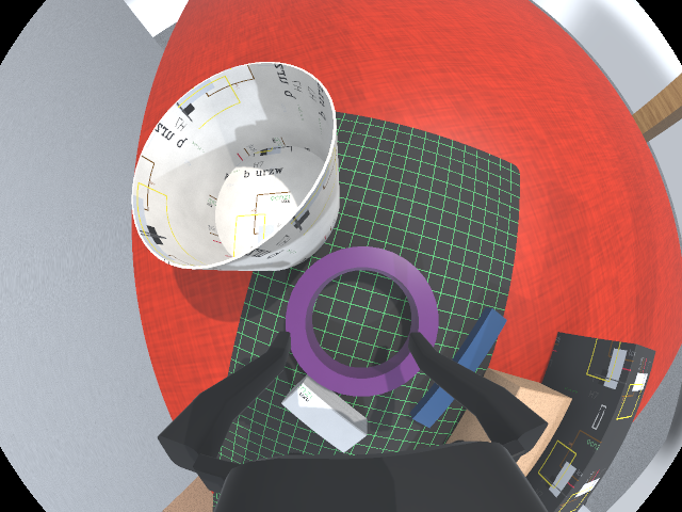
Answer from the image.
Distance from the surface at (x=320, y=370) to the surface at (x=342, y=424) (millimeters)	44
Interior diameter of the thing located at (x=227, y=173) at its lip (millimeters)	125
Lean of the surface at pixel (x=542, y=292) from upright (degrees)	90
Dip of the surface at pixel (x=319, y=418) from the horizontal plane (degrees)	0
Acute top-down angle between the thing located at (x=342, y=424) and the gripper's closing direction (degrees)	42
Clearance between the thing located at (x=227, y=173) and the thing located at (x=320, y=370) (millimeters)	9
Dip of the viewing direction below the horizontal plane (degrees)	81
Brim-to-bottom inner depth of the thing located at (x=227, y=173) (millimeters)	92
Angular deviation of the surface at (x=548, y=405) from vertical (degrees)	90
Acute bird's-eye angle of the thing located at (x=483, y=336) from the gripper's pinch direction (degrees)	55
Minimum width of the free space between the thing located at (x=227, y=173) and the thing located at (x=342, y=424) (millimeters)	82
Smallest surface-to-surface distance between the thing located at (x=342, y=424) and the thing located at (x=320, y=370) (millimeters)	6
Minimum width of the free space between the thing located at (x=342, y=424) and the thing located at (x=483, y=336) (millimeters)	35
